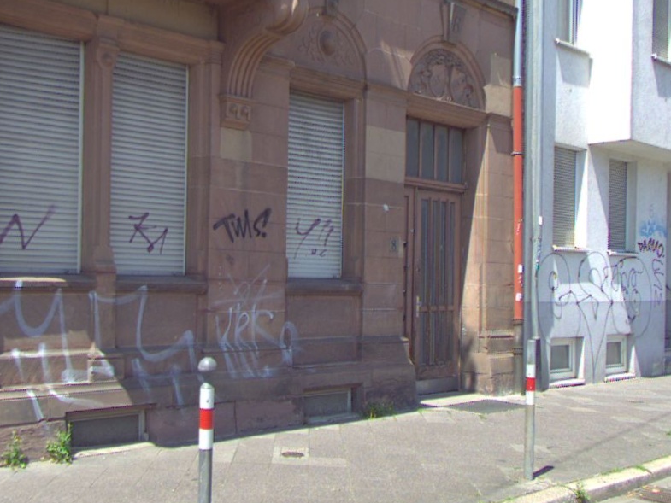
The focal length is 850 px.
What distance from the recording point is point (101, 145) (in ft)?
22.8

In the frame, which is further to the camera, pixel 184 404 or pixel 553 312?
pixel 553 312

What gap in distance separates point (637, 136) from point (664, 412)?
4255 mm

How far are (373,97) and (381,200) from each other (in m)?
1.07

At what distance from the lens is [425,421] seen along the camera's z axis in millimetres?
8759

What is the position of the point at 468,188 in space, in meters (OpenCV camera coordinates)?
(1.67, -0.78, 11.20)

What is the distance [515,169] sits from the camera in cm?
1147

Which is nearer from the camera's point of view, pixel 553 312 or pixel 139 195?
pixel 139 195

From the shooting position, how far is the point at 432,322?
10.8 meters

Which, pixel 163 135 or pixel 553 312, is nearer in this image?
pixel 163 135

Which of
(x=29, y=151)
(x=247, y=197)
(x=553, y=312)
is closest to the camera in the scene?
(x=29, y=151)

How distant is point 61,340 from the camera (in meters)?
6.64

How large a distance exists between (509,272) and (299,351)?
3904mm

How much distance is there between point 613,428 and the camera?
8.93 meters

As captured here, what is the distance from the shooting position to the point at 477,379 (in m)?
11.0

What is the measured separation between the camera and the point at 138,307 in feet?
23.5

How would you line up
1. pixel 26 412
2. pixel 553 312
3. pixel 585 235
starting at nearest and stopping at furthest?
1. pixel 26 412
2. pixel 553 312
3. pixel 585 235

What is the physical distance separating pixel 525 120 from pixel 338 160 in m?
3.46

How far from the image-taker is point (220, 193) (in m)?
7.82

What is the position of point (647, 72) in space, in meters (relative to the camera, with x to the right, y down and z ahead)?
(4.39, -2.46, 12.84)

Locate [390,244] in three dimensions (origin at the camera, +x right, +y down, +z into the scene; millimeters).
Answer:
(588, -73, 9620)

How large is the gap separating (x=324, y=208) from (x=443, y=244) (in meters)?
2.26

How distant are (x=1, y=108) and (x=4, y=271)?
1.24m
